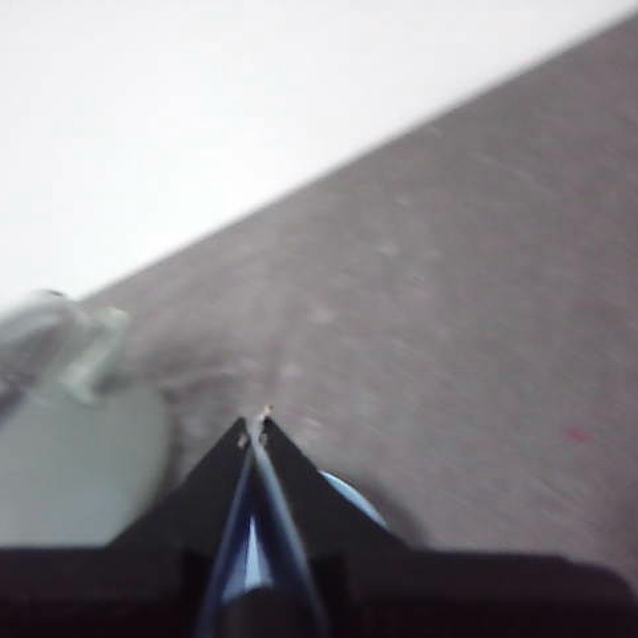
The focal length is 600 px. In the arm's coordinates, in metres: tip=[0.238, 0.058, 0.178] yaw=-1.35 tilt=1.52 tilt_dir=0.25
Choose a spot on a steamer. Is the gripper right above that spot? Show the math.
Steamer: pixel (17, 440)
Going straight down, the gripper lands: below the image
Offset right in the image ~ -0.174 m
Offset up in the image ~ 0.166 m
Image right, in the arm's axes = (cos(yaw), sin(yaw)) = (cos(-1.35), sin(-1.35)) = (0.219, -0.976)
Image up, in the arm's axes = (-sin(yaw), cos(yaw)) = (0.976, 0.219)
Move = offset right * image right + offset up * image up = -0.174 * (0.219, -0.976) + 0.166 * (0.976, 0.219) = (0.124, 0.206) m
Goal = tip + move = (0.238, 0.058) + (0.124, 0.206) = (0.362, 0.264) m
Distance to move = sqrt(0.124**2 + 0.206**2) = 0.240 m
Lined up (within 0.02 m)? 0.240 >= 0.02, so no
